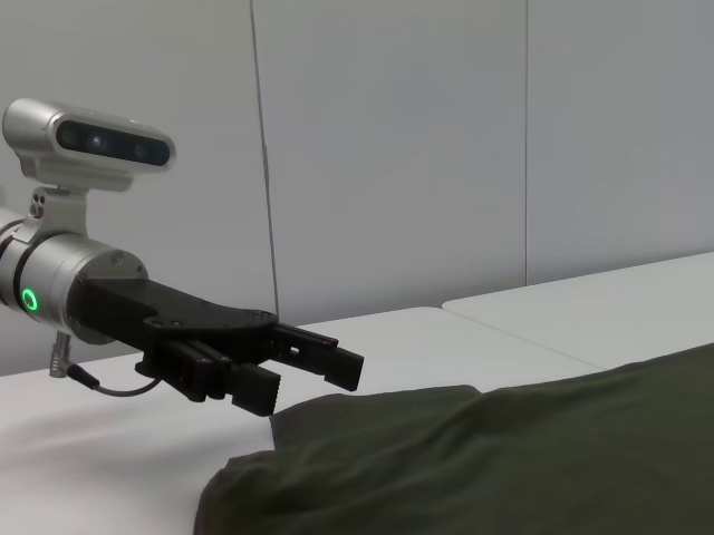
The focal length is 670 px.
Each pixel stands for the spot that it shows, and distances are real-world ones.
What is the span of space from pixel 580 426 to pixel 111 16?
2.114 feet

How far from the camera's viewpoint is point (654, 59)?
106.3 cm

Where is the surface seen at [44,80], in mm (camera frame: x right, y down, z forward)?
(-347, -205, 742)

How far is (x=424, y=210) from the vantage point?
0.957 m

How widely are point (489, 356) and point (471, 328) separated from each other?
0.107 m

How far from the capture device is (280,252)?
883mm

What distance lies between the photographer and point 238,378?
15.34 inches

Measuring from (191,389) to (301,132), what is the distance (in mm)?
538

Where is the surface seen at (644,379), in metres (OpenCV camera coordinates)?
(0.247, 0.097, 0.600)

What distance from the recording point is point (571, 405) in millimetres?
553

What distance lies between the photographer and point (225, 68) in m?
0.813

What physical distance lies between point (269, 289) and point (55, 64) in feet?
1.172

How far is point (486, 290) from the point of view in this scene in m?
1.024

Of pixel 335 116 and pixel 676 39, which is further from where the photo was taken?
pixel 676 39

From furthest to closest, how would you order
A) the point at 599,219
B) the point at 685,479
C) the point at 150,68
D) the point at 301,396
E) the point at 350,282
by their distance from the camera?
the point at 599,219
the point at 350,282
the point at 150,68
the point at 301,396
the point at 685,479

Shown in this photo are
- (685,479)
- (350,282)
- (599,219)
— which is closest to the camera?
(685,479)

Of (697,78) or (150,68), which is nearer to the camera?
(150,68)

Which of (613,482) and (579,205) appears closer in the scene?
(613,482)

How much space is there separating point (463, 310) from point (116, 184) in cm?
51.3

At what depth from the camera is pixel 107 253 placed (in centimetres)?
46.5

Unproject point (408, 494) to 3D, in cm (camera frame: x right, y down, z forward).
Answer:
(2.8, 14.1, 42.4)

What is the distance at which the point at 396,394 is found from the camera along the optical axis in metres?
0.597

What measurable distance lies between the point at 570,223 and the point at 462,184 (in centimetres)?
21.0
